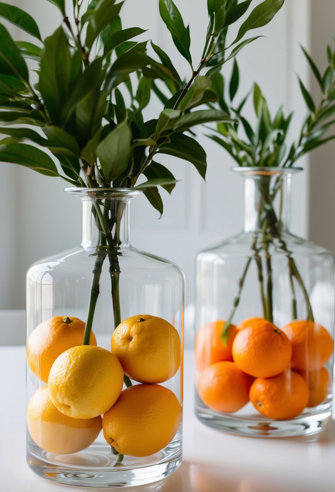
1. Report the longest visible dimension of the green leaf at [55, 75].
about 8.5 centimetres
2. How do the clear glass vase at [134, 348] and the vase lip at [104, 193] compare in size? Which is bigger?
the clear glass vase
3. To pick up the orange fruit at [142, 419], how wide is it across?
about 7.9 centimetres
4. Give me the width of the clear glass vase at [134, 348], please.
about 15.1 centimetres
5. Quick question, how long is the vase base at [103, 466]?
about 14.5 centimetres
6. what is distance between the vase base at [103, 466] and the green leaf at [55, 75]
about 37.0 centimetres
